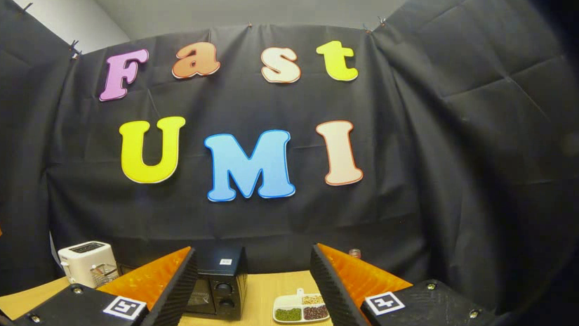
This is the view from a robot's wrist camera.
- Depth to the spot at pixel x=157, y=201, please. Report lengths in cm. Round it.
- around 80 cm
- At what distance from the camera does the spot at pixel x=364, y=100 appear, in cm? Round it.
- around 99 cm
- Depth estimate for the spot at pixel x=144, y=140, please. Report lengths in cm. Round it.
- around 83 cm
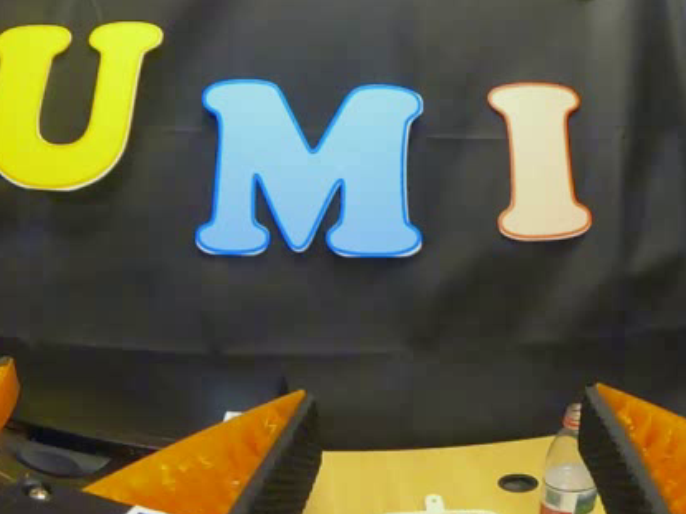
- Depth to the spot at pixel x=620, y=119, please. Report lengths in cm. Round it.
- around 81 cm
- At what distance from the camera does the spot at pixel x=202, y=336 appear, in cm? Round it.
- around 81 cm
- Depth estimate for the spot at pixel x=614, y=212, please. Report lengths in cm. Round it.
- around 80 cm
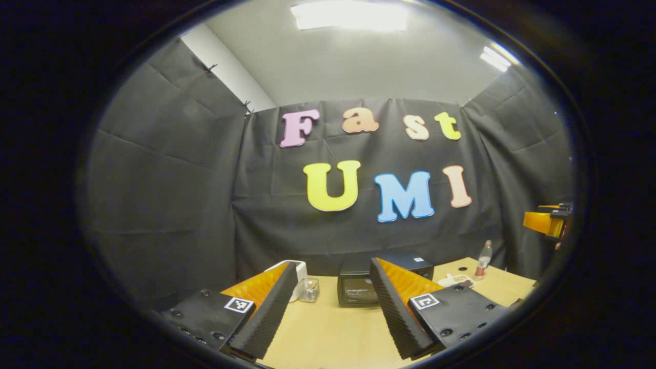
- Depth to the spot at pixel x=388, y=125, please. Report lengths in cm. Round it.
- around 105 cm
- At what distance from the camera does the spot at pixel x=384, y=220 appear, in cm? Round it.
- around 86 cm
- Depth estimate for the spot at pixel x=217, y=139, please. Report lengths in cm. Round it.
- around 84 cm
